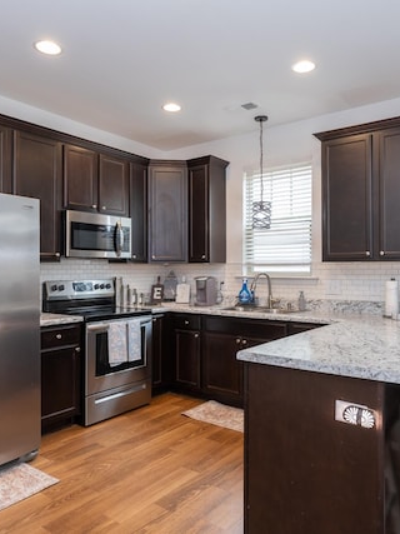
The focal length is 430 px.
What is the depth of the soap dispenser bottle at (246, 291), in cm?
441.4
